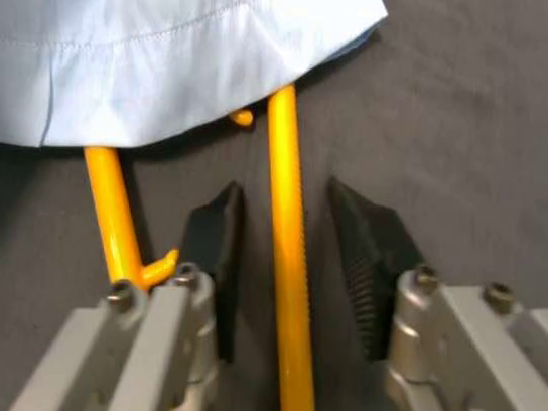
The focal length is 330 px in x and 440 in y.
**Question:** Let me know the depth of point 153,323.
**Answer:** Approximately 0.071 m.

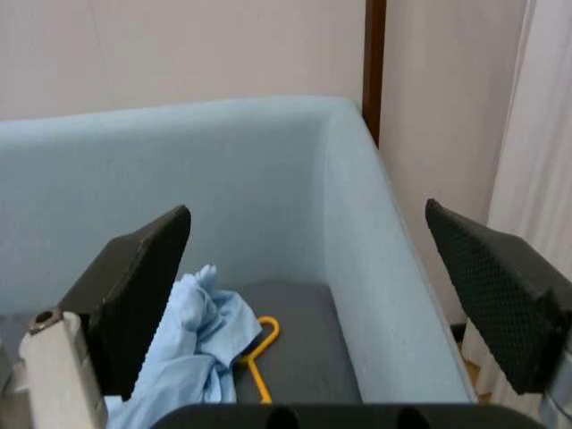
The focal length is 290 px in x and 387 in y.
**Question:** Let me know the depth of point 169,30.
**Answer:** Approximately 0.700 m.

